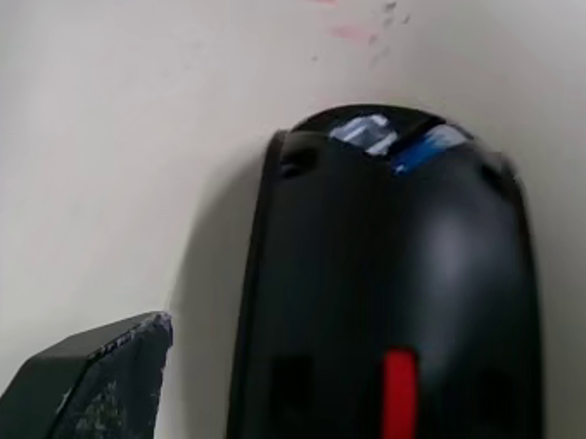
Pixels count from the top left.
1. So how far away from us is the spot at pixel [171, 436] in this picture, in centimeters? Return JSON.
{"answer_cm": 12.7}
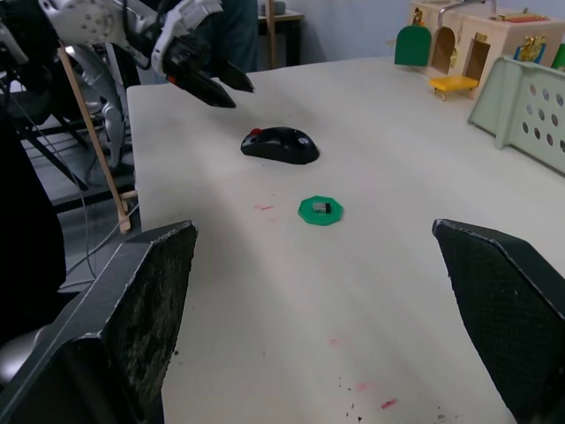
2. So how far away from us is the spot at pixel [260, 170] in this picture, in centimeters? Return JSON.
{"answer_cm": 44.6}
